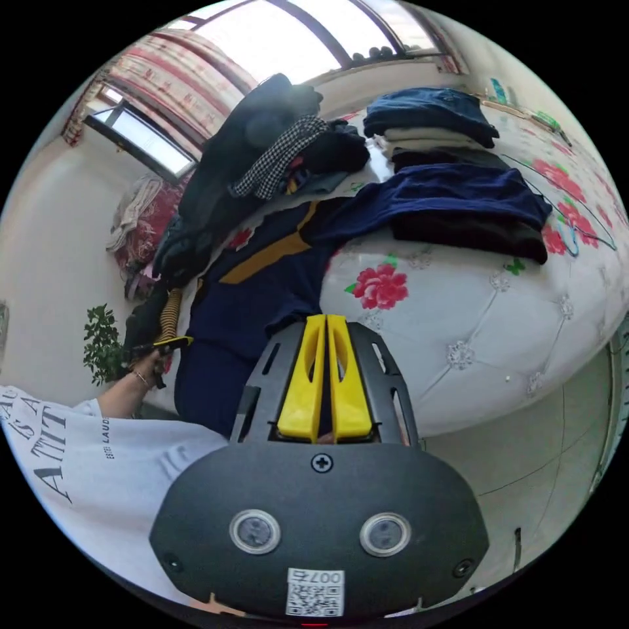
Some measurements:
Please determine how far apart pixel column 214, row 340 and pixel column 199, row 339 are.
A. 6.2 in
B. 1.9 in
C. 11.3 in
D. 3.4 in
D
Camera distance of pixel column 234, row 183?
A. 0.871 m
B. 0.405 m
B
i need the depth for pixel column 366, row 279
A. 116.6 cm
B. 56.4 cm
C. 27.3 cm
C
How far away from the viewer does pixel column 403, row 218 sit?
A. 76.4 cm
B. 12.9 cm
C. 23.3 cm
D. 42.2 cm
C
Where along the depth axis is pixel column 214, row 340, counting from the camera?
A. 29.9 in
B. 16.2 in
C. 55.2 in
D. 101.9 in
B
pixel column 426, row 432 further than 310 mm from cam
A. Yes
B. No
B
